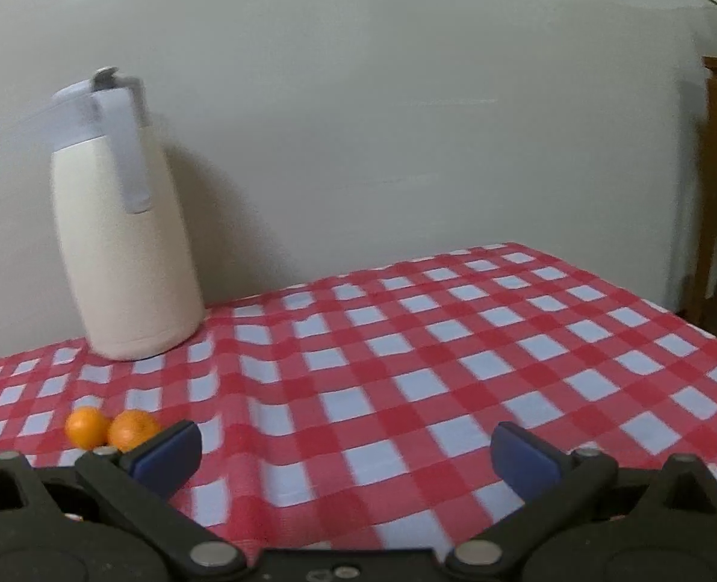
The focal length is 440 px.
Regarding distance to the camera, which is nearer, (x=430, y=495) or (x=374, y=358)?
(x=430, y=495)

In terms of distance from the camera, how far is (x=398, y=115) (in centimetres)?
53.1

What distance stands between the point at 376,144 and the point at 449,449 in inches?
15.58

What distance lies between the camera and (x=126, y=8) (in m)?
0.386

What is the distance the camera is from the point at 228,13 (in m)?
0.428

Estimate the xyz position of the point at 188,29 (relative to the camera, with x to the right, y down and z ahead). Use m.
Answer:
(-0.189, -0.300, 0.420)

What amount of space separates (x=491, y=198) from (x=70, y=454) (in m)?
0.585

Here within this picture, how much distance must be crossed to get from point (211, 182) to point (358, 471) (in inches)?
14.75

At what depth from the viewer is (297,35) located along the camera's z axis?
46.1cm

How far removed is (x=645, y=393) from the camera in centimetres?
27.0

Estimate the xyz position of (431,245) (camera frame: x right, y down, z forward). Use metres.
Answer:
(0.099, -0.062, 0.602)

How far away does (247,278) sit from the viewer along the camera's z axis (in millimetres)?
538

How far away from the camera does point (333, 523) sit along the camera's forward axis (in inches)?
8.25

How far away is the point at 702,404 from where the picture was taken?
242 millimetres

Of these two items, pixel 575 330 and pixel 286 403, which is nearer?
pixel 286 403

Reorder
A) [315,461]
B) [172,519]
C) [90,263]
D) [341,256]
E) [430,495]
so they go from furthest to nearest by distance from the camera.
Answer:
[341,256] > [90,263] > [315,461] > [430,495] > [172,519]

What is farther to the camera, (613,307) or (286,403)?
(613,307)

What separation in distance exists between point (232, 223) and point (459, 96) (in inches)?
13.16

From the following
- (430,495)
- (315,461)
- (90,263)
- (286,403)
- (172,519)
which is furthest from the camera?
(90,263)

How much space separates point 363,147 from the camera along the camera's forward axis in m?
0.531

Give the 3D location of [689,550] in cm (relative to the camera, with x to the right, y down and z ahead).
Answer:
(5.1, 3.8, 4.5)

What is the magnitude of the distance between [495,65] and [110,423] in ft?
2.011

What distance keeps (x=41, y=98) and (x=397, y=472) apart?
1.728 ft
